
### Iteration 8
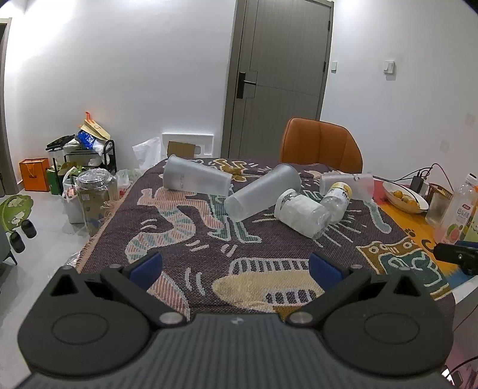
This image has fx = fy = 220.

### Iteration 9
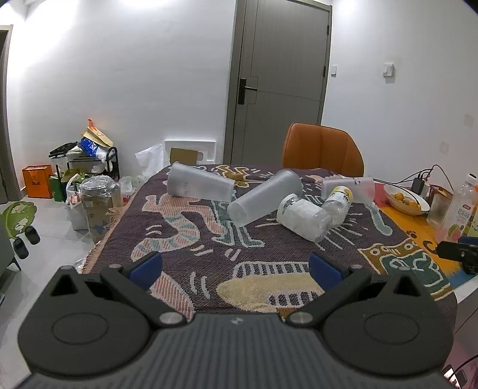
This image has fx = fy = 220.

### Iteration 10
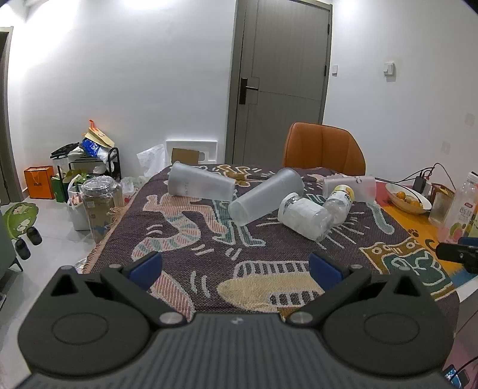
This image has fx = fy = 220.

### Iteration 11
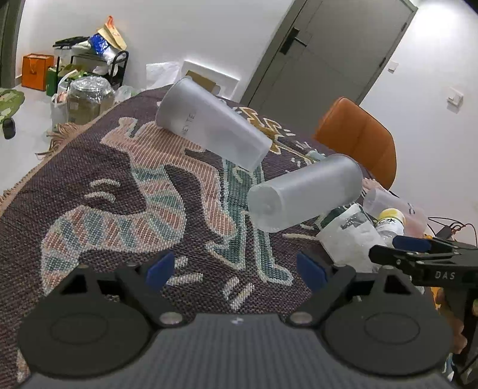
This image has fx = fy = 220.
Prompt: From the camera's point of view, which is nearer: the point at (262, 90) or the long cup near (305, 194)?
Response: The long cup near (305, 194).

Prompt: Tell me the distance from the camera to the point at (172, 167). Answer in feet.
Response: About 0.8 ft.

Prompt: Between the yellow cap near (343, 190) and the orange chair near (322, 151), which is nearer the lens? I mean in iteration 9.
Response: The yellow cap.

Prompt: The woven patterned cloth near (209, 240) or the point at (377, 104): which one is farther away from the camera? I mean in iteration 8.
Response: The point at (377, 104).

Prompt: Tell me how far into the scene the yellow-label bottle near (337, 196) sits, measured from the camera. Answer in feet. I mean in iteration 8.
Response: About 1.5 ft.

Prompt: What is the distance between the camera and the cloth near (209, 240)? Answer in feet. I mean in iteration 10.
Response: About 1.3 ft.

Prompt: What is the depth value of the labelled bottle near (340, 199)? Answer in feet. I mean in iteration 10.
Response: About 1.5 ft.

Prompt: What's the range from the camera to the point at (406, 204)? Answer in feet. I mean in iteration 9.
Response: About 1.9 ft.

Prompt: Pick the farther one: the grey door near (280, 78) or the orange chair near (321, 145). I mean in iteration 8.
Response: The grey door.

